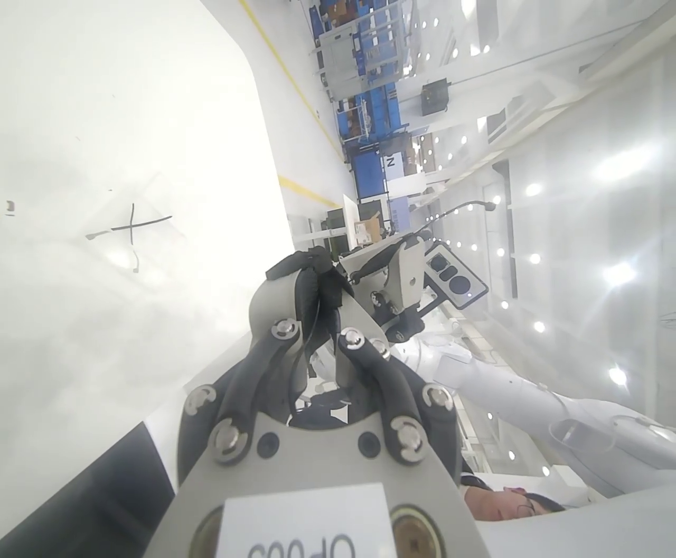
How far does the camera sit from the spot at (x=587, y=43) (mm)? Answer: 3497
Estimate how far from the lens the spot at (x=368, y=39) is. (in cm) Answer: 424.8
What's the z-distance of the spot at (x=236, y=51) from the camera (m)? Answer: 0.525
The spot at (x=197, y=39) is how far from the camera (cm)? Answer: 40.6
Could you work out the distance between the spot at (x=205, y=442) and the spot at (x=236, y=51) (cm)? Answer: 73.5
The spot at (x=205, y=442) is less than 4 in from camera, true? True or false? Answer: True
